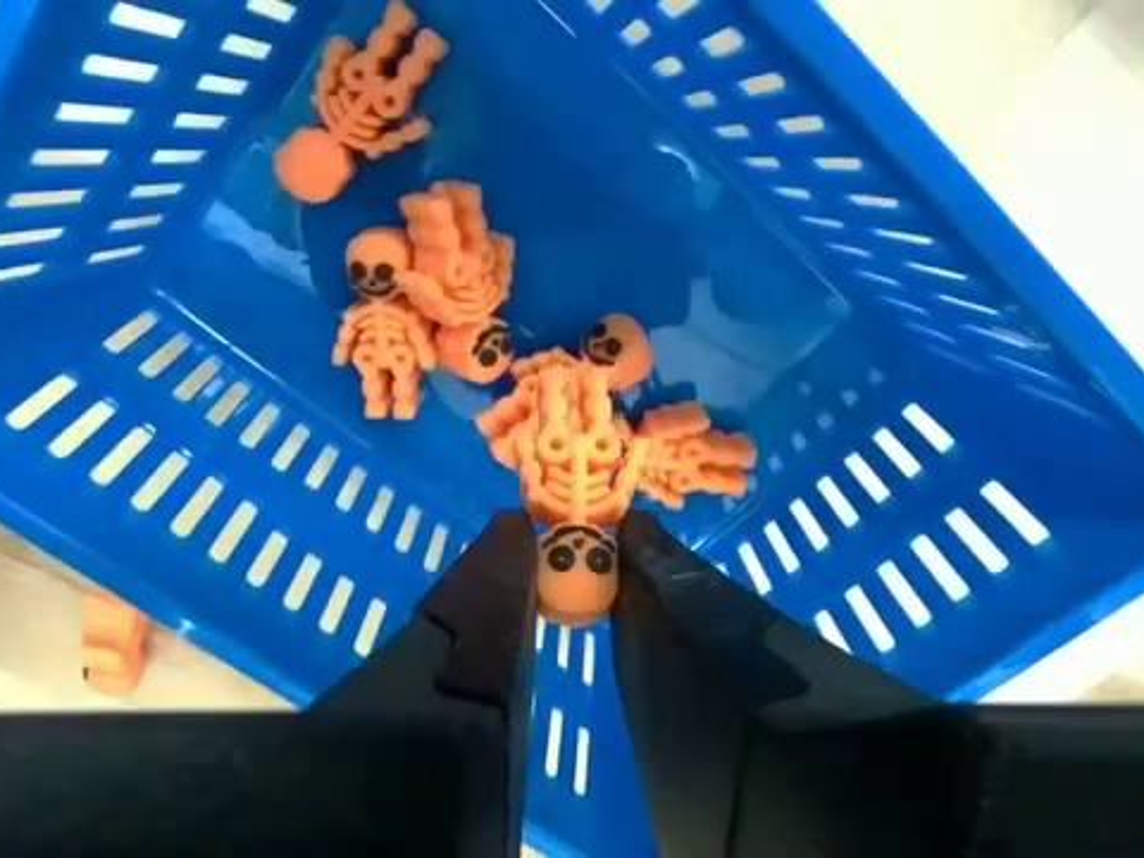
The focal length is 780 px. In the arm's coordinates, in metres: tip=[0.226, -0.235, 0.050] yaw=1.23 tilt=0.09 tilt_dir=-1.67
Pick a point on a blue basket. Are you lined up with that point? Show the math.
Blue basket: pixel (77, 349)
Spot straight below the gripper: (591, 558)
Error right in the image ≈ -0.088 m
Error up in the image ≈ 0.022 m
Image right, in the arm's axes = (cos(yaw), sin(yaw)) = (cos(1.23), sin(1.23)) = (0.334, 0.942)
Image up, in the arm's axes = (-sin(yaw), cos(yaw)) = (-0.942, 0.334)
Move = error right × image right + error up × image up = -0.088 × (0.334, 0.942) + 0.022 × (-0.942, 0.334) = (-0.050, -0.076) m
Goal = tip + move = (0.226, -0.235) + (-0.050, -0.076) = (0.176, -0.311) m
Distance to move = √((-0.050)² + (-0.076)²) = 0.091 m
Lined up (within 0.02 m)? 0.091 ≥ 0.02, so no
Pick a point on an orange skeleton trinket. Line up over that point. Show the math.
Orange skeleton trinket: pixel (363, 96)
Spot straight below the gripper: (591, 558)
Error right in the image ≈ -0.040 m
Error up in the image ≈ 0.061 m
Image right, in the arm's axes = (cos(yaw), sin(yaw)) = (cos(1.23), sin(1.23)) = (0.334, 0.942)
Image up, in the arm's axes = (-sin(yaw), cos(yaw)) = (-0.942, 0.334)
Move = error right × image right + error up × image up = -0.040 × (0.334, 0.942) + 0.061 × (-0.942, 0.334) = (-0.071, -0.017) m
Goal = tip + move = (0.226, -0.235) + (-0.071, -0.017) = (0.155, -0.252) m
Distance to move = √((-0.071)² + (-0.017)²) = 0.073 m
Lined up before the move (within 0.02 m)? 0.073 ≥ 0.02, so no
